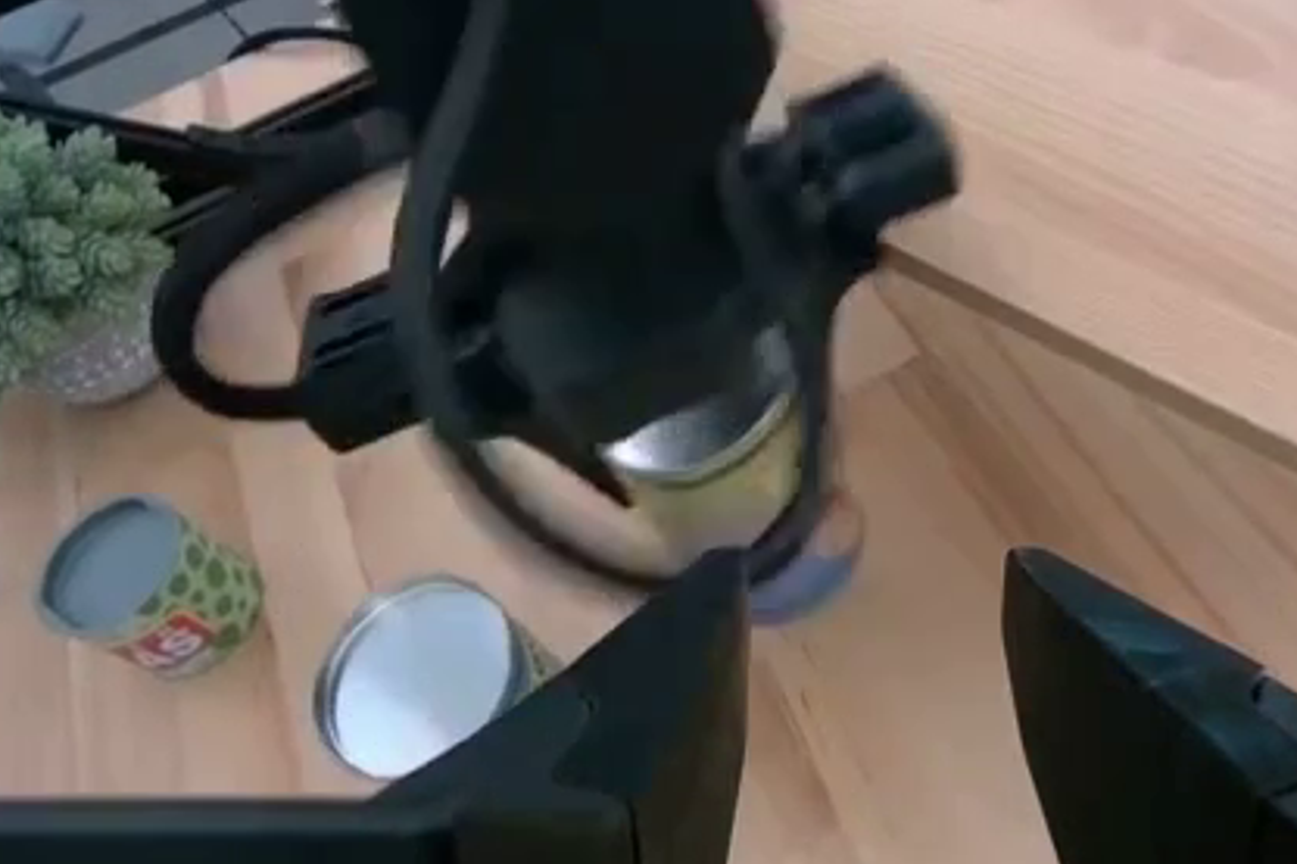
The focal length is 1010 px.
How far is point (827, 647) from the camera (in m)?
0.41
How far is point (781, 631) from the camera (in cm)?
41.4
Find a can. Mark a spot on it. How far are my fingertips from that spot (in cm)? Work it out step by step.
Where the fingertips would meet: at (893, 582), depth ~ 10.9 cm
Can: at (148, 591), depth ~ 41.3 cm
Ahead = object depth - fingertip depth = 41.3 - 10.9 = 30.4 cm
Right of the fingertips ~ -27.7 cm
Down from the fingertips ~ 5.6 cm
Straight-line distance = sqrt(ahead**2 + right**2 + down**2) = sqrt(30.4**2 + (-27.7)**2 + 5.6**2) = 41.5 cm
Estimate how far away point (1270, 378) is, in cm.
27.1
